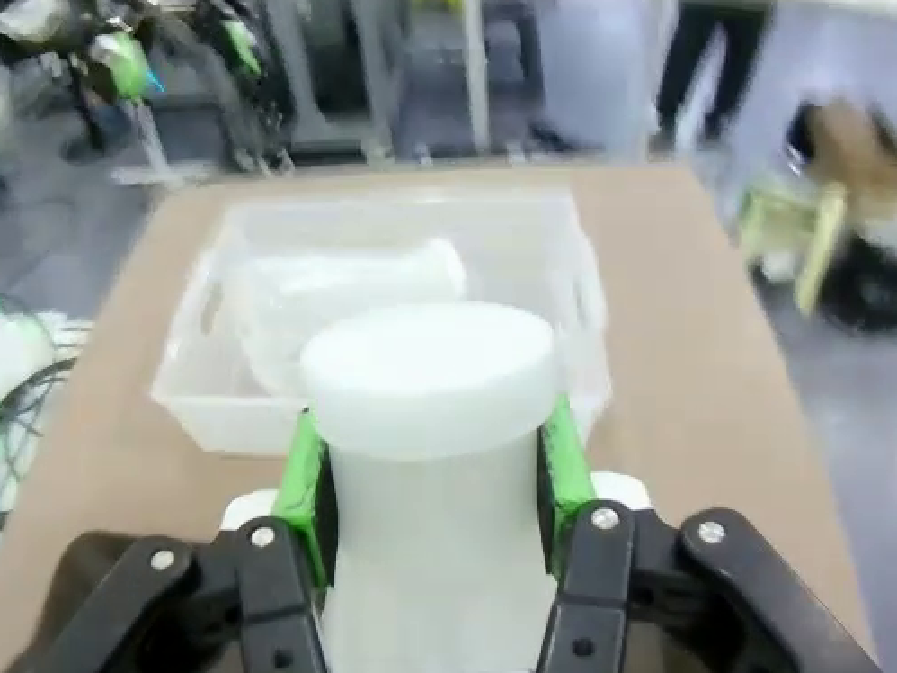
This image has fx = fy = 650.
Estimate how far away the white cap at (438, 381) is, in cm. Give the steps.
True size: about 4.8 cm
Edges: (307, 391), (558, 373)
Size in the image = sqrt((558 - 307)^2 + (391 - 373)^2) = 252 px
Depth = focal length * true size / size in the image = 650 * 4.8 / 252 = 12.4 cm
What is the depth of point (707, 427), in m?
0.421
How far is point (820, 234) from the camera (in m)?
1.480
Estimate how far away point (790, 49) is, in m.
2.999
